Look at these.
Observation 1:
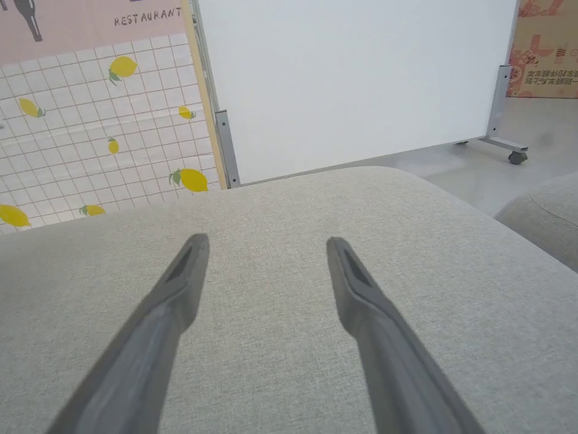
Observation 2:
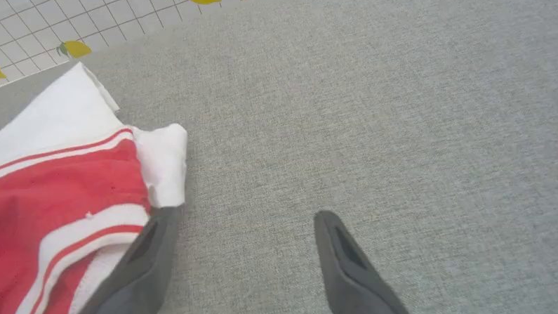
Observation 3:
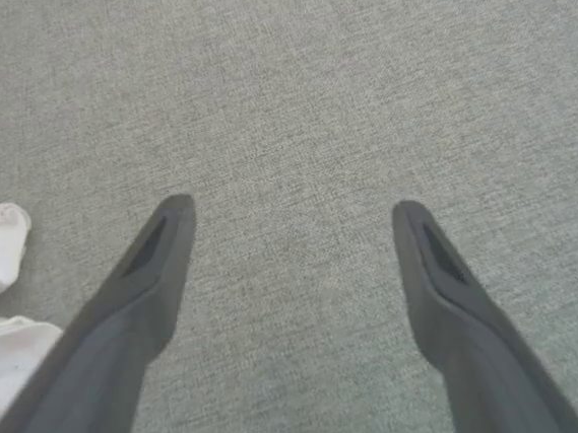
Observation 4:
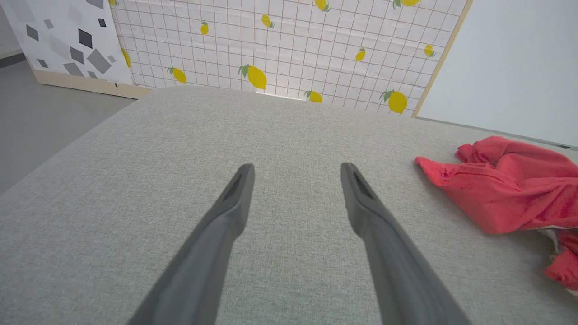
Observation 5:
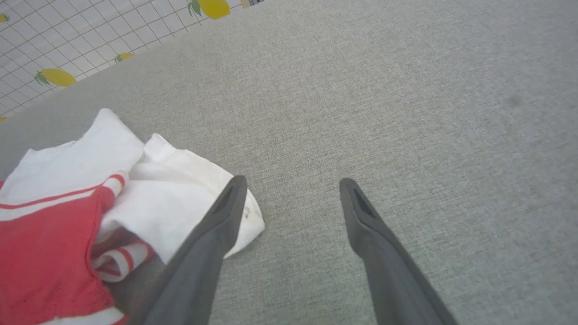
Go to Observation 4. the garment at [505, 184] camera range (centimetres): 20.3
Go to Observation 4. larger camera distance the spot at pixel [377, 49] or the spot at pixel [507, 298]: spot at pixel [377, 49]
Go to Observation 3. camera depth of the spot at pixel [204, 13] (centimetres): 20.0
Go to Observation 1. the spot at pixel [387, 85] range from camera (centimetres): 113.7
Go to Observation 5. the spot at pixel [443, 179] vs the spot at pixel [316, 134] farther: spot at pixel [316, 134]
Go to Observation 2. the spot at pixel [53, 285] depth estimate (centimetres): 12.8
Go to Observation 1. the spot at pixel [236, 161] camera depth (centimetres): 112.1
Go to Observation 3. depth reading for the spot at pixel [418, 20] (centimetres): 17.8
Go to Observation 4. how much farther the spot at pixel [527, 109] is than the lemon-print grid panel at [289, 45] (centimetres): 19.5
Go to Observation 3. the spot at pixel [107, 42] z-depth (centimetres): 20.5
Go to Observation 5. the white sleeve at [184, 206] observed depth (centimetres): 13.8
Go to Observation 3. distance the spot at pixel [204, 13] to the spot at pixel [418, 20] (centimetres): 8.6
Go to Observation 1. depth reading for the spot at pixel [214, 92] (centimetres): 98.5
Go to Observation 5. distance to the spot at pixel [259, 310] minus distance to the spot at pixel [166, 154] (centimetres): -5.9
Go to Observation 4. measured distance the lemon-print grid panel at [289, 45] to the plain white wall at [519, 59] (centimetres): 98.5
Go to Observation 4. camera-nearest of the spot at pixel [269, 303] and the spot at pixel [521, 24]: spot at pixel [269, 303]
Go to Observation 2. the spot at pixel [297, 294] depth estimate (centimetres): 15.1
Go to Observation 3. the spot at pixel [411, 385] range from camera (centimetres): 13.2
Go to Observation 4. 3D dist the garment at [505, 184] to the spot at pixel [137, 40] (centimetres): 115.6
